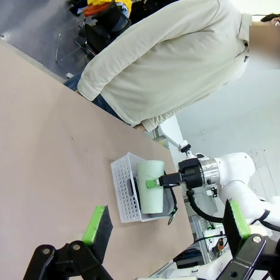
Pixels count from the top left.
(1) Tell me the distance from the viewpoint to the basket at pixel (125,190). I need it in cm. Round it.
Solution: approx. 62 cm
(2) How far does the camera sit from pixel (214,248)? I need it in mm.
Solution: approx. 2177 mm
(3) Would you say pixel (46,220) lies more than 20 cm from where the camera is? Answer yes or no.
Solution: yes
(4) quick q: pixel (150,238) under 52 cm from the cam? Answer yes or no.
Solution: no
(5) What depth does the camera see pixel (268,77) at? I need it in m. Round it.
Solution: approx. 2.99 m
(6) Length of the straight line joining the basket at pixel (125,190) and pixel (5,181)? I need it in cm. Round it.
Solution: approx. 36 cm
